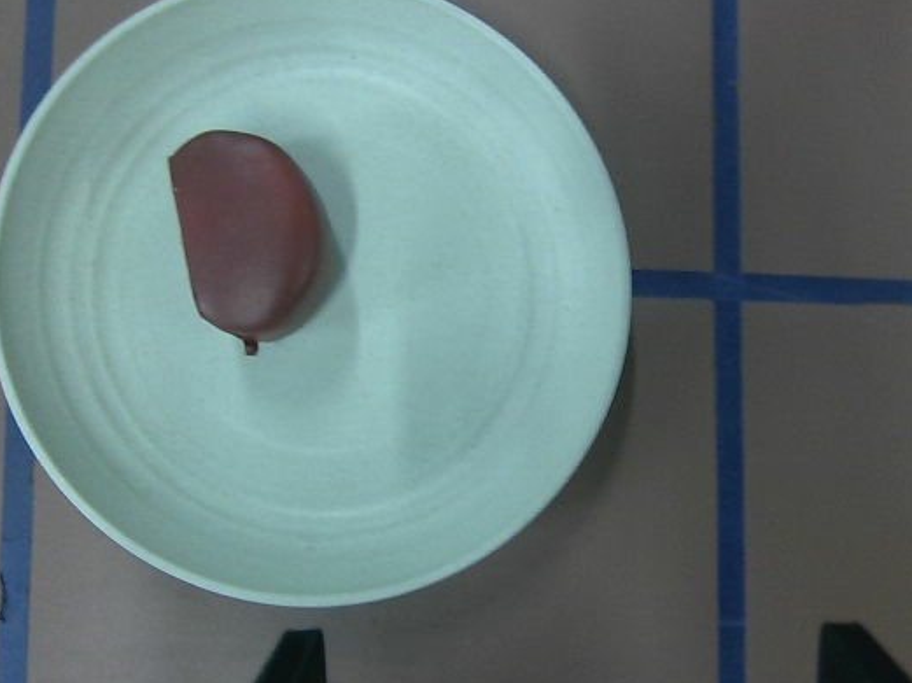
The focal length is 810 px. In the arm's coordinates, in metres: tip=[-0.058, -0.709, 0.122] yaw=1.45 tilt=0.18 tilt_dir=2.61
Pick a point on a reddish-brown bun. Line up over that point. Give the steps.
Reddish-brown bun: pixel (251, 254)
Spot straight below the gripper: (516, 544)
Error right in the image ≈ -0.080 m
Error up in the image ≈ 0.092 m
Image right, in the arm's axes = (cos(yaw), sin(yaw)) = (cos(1.45), sin(1.45)) = (0.121, 0.993)
Image up, in the arm's axes = (-sin(yaw), cos(yaw)) = (-0.993, 0.121)
Move = error right × image right + error up × image up = -0.080 × (0.121, 0.993) + 0.092 × (-0.993, 0.121) = (-0.101, -0.068) m
New position = tip + move = (-0.058, -0.709) + (-0.101, -0.068) = (-0.159, -0.777) m
Length of the move = √((-0.101)² + (-0.068)²) = 0.122 m
Lined up already (within 0.02 m)? 0.122 ≥ 0.02, so no
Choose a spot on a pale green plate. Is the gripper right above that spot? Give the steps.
Pale green plate: pixel (429, 372)
Spot straight below the gripper: (516, 544)
Error right in the image ≈ -0.028 m
Error up in the image ≈ 0.059 m
Image right, in the arm's axes = (cos(yaw), sin(yaw)) = (cos(1.45), sin(1.45)) = (0.121, 0.993)
Image up, in the arm's axes = (-sin(yaw), cos(yaw)) = (-0.993, 0.121)
Move = error right × image right + error up × image up = -0.028 × (0.121, 0.993) + 0.059 × (-0.993, 0.121) = (-0.062, -0.021) m
New position = tip + move = (-0.058, -0.709) + (-0.062, -0.021) = (-0.120, -0.730) m
Length of the move = √((-0.062)² + (-0.021)²) = 0.065 m
Lined up (within 0.02 m)? 0.065 ≥ 0.02, so no
